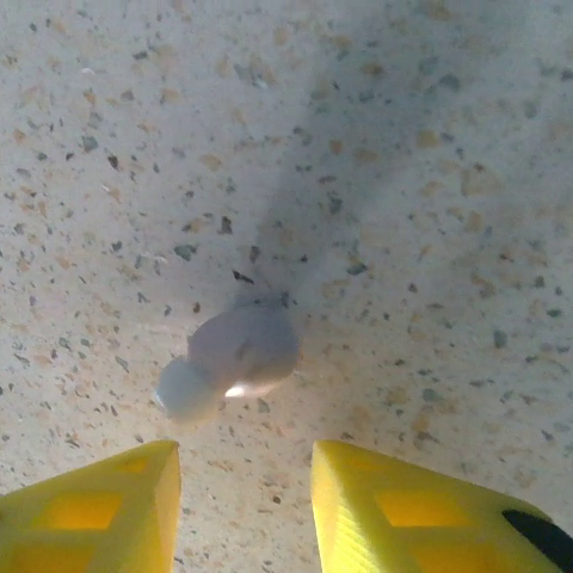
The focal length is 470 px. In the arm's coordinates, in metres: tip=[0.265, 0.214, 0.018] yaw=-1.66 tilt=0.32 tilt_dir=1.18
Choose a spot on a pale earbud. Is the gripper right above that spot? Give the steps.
Pale earbud: at (234, 359)
Spot straight below the gripper: (257, 436)
Error right in the picture ≈ -0.002 m
Error up in the picture ≈ 0.023 m
Picture right, in the arm's axes = (cos(yaw), sin(yaw)) = (cos(-1.66), sin(-1.66)) = (-0.089, -0.996)
Picture up, in the arm's axes = (-sin(yaw), cos(yaw)) = (0.996, -0.089)
Move = error right × picture right + error up × picture up = -0.002 × (-0.089, -0.996) + 0.023 × (0.996, -0.089) = (0.023, 0.000) m
New position = tip + move = (0.265, 0.214) + (0.023, 0.000) = (0.288, 0.214) m
Distance to move = √(0.023² + 0.000²) = 0.023 m
Lined up (within 0.02 m)? 0.023 ≥ 0.02, so no
